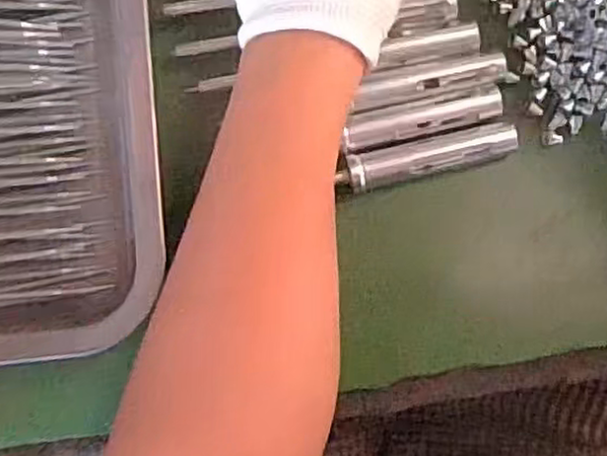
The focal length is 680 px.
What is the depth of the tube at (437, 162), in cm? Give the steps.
Endpoints: (335, 178), (518, 137)
True size ≈ 9.5 cm
Apparent size = √((518 - 335)² + (178 - 137)²) = 188 px
Distance from the camera = focal length × true size / apparent size = 680 × 9.5 / 188 = 34.4 cm
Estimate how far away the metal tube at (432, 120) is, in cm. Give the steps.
Endpoints: (343, 137), (501, 99)
True size ≈ 8.3 cm
Apparent size = √((501 - 343)² + (137 - 99)²) = 163 px
Distance from the camera = focal length × true size / apparent size = 680 × 8.3 / 163 = 34.6 cm
